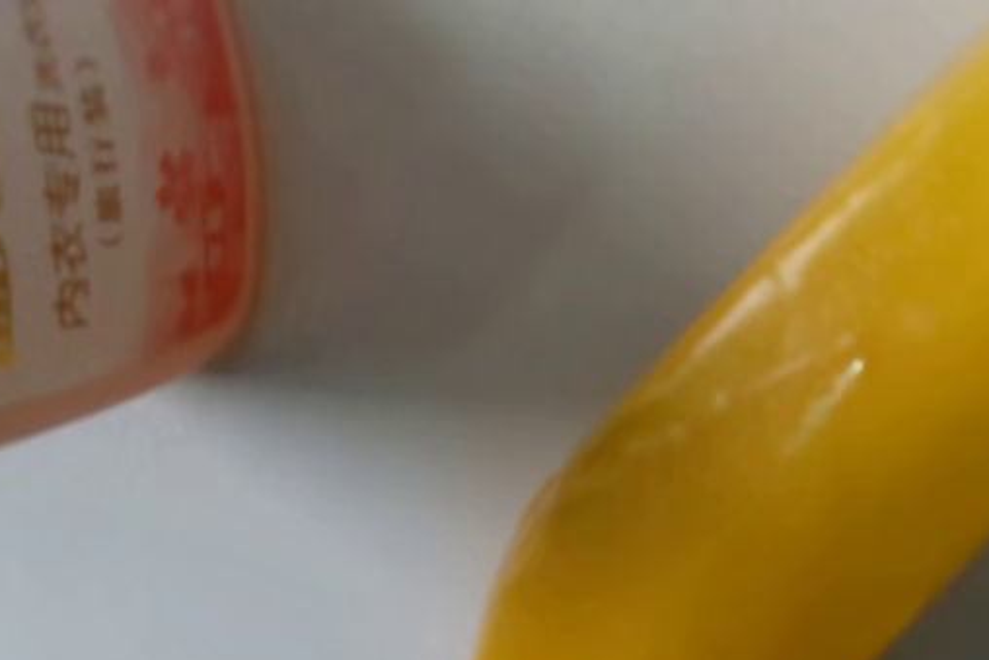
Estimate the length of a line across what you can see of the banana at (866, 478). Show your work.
Physical size: about 2.9 cm
Edge pixels: (687, 331), (967, 561)
Size in the image = sqrt((967 - 687)^2 + (561 - 331)^2) = 362 px
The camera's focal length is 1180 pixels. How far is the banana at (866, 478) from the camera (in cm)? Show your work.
Depth = focal length * physical size / size in the image = 1180 * 2.9 / 362 = 9.5 cm
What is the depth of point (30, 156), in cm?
9.2
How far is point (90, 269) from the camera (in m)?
0.100
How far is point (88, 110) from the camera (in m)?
0.098
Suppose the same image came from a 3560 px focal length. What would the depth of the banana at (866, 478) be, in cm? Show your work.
Depth = focal length * physical size / size in the image = 3560 * 2.9 / 362 = 28.5 cm
